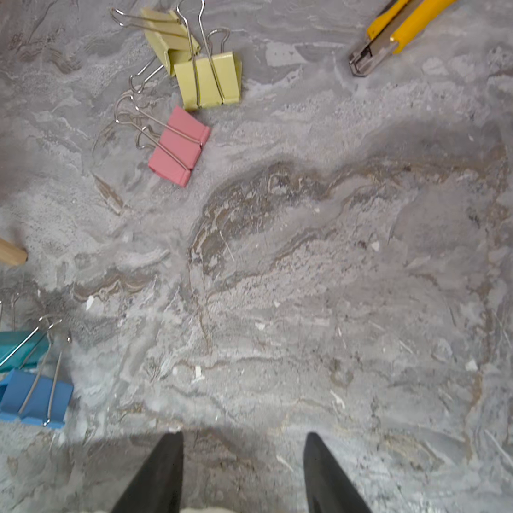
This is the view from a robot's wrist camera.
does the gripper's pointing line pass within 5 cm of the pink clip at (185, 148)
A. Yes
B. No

B

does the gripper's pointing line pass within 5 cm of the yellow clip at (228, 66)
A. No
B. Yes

A

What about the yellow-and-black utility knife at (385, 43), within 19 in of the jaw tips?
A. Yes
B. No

A

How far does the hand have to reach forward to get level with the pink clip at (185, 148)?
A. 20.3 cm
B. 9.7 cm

A

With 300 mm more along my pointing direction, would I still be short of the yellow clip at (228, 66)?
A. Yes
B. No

B

